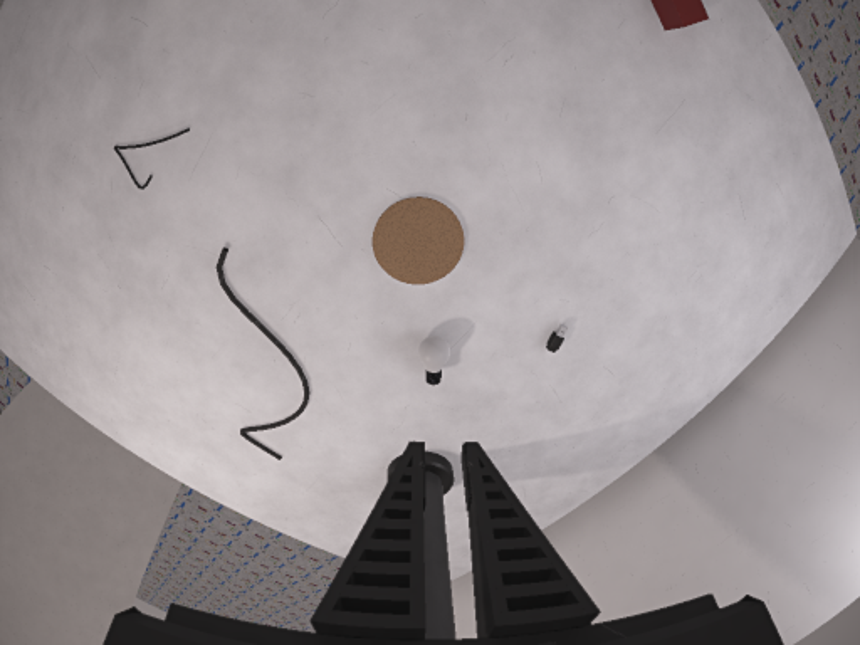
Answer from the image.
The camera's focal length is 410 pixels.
> Along the hand's own axes, what displacement gets it to the cube seen at <679, 12> (millimetres)?
Move 217 mm right, 224 mm up and 238 mm forward.
> Which way should you move, and how far in each direction, so you point directly at point <194, 64> (millimetres)?
You'd go 212 mm left and 174 mm up.
> Is the coaster seen at <417, 241> right of the gripper or left of it?
It's left for the coaster seen at <417, 241>.
> Forward distance along the gripper's pointing direction, fingertips to the bulb seen at <434, 356> (millimetres)?
Close to 248 mm.
